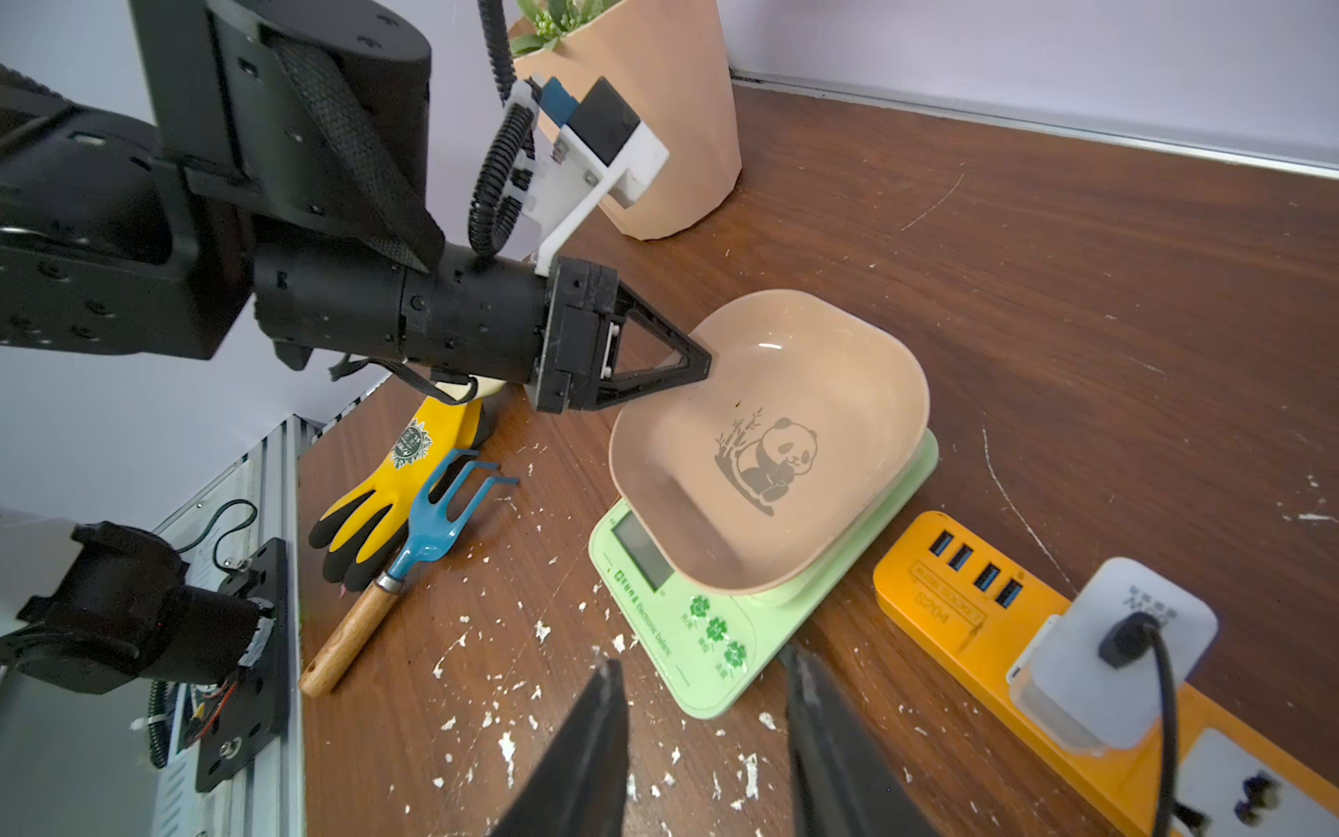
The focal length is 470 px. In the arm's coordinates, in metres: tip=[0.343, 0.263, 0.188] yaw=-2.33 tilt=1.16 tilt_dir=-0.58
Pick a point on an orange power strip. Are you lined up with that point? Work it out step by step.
Orange power strip: at (941, 580)
Going straight down, the gripper lands at: (828, 760)
Offset right in the picture ≈ 0.065 m
Offset up in the picture ≈ 0.061 m
Picture right, in the arm's axes = (cos(yaw), sin(yaw)) = (cos(-2.33), sin(-2.33)) = (-0.688, -0.725)
Picture up, in the arm's axes = (-sin(yaw), cos(yaw)) = (0.725, -0.688)
Move = offset right × picture right + offset up × picture up = 0.065 × (-0.688, -0.725) + 0.061 × (0.725, -0.688) = (0.000, -0.089) m
Goal = tip + move = (0.343, 0.263) + (0.000, -0.089) = (0.343, 0.174) m
Length of the move = √(0.000² + (-0.089)²) = 0.089 m
Lined up (within 0.02 m)? 0.089 ≥ 0.02, so no
